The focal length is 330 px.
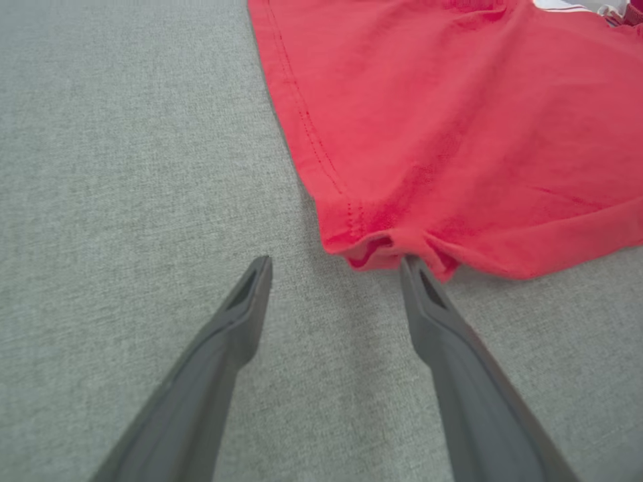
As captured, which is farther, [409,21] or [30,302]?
[409,21]

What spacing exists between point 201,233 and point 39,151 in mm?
92

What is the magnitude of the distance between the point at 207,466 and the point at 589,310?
0.170m

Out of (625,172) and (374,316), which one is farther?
(625,172)

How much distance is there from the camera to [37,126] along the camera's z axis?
0.162 m

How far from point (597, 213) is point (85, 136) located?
266mm

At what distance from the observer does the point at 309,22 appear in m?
0.239

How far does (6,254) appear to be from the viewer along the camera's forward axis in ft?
0.402

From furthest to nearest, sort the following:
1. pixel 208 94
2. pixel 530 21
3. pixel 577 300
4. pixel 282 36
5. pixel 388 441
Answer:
pixel 530 21 → pixel 282 36 → pixel 208 94 → pixel 577 300 → pixel 388 441

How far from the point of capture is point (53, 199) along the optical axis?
0.454 feet

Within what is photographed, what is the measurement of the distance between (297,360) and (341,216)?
6.2cm

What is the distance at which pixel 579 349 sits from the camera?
133mm

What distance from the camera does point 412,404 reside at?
4.48 inches

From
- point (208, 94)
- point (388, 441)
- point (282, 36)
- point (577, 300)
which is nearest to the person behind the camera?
point (388, 441)

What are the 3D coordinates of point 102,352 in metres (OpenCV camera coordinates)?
(-0.075, 0.038, 0.109)

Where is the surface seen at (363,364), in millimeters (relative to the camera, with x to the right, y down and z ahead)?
(16, 46, 118)

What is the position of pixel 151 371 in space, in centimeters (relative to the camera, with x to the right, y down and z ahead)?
(-5.8, 4.4, 10.8)

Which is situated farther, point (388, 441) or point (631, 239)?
point (631, 239)

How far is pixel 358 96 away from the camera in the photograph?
7.74 inches

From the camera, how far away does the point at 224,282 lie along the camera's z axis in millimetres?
128

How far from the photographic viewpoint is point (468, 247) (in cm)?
15.0

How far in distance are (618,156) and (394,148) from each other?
158 mm

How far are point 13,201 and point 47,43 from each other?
0.463 ft
